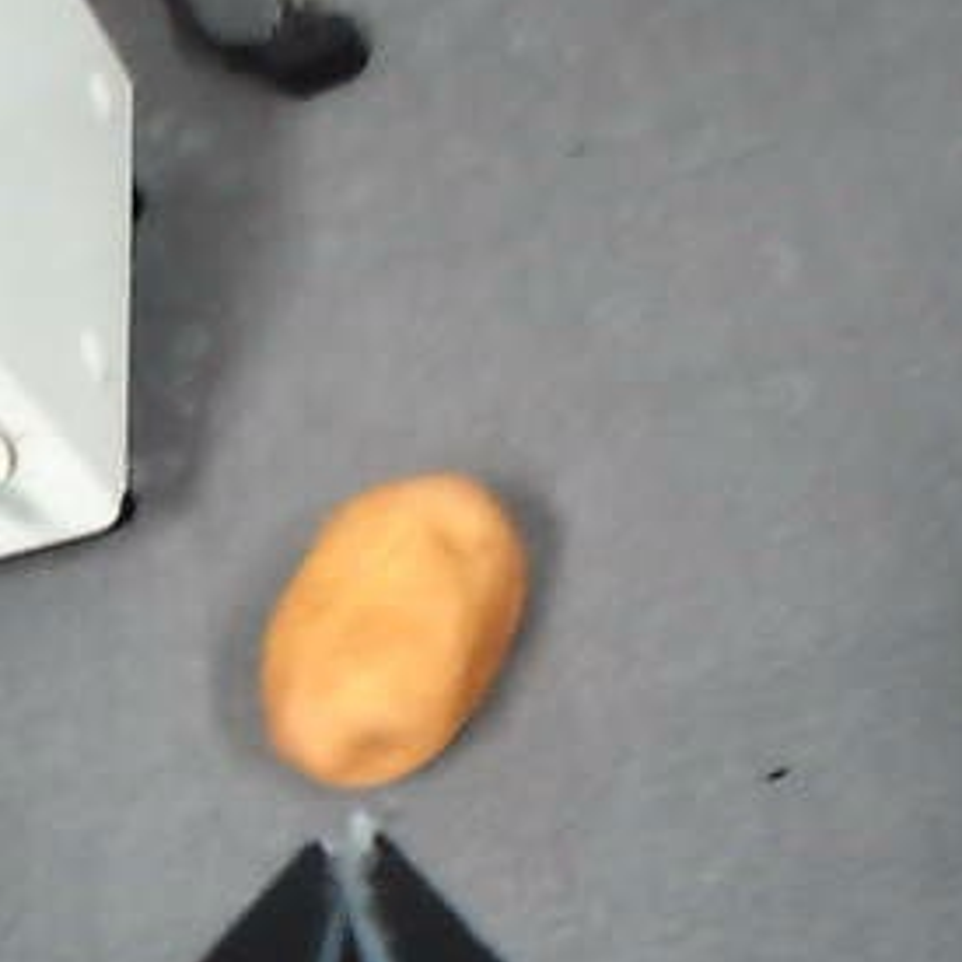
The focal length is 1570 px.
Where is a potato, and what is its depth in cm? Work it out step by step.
Pixel: (390, 631)
Endpoints: (317, 778), (467, 478)
Apparent size = sqrt((467 - 317)^2 + (778 - 478)^2) = 335 px
True size: about 9.1 cm
Depth = focal length * true size / apparent size = 1570 * 9.1 / 335 = 42.6 cm
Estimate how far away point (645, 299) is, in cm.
49.8
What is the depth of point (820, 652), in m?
0.416
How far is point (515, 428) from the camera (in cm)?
48.7
